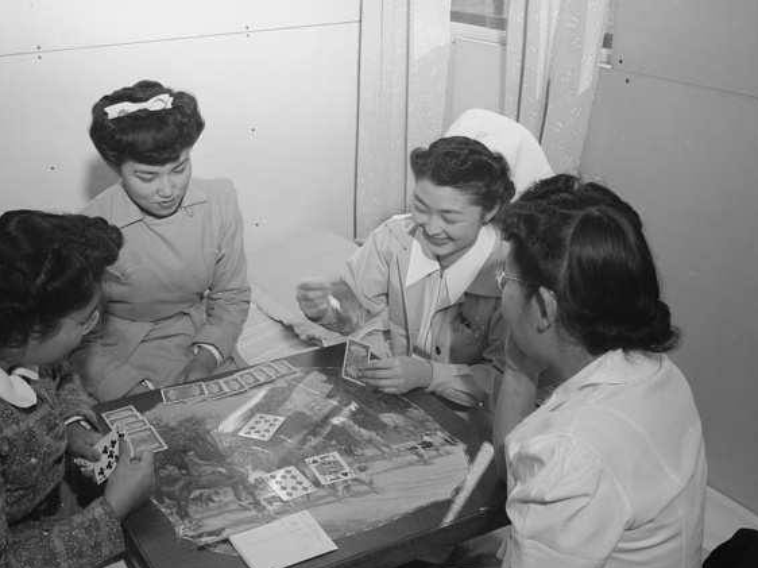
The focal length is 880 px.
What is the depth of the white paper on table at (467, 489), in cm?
168.8
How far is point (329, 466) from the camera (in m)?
1.719
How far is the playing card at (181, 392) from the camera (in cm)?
183.7
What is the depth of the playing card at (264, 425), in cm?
178.0
